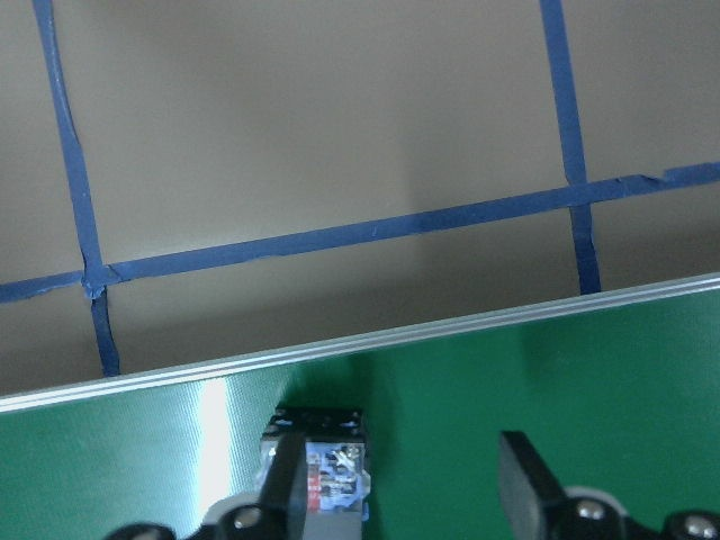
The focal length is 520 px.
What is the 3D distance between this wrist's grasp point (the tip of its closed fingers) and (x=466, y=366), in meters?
0.046

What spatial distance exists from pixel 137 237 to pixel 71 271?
0.126 feet

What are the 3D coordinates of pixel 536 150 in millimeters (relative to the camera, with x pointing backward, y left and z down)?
(-252, -84, -58)

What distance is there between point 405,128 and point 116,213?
149mm

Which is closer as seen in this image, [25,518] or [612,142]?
[25,518]

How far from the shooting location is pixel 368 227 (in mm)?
258

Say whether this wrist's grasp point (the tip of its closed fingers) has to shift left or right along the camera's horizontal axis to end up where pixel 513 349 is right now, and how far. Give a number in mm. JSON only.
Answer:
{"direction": "right", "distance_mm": 43}

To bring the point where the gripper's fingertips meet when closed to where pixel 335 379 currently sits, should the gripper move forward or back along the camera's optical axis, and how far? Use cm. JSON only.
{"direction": "forward", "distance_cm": 3.3}

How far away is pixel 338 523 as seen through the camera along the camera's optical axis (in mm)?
186

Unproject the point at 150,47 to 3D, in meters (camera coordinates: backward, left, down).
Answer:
(-0.254, 0.103, -0.108)

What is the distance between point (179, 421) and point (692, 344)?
0.190 m

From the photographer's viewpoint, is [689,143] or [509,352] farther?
[689,143]

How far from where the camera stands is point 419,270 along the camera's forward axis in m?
0.258

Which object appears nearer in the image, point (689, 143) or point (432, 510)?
point (432, 510)

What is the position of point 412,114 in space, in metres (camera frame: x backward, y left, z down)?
(-0.253, -0.024, -0.075)

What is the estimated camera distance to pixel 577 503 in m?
0.111

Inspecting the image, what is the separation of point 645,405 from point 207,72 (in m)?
0.239

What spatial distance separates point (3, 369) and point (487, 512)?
24.6cm

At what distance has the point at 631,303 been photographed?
0.188m

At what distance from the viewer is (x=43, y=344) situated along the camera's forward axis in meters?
0.267

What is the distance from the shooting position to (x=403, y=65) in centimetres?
25.1

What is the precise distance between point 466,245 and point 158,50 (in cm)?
17.8

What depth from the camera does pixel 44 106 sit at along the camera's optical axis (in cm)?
25.8

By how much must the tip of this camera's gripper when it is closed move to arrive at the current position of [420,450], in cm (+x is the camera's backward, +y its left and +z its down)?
(-3.4, -1.0, 0.9)

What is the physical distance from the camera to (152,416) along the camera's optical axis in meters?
0.197
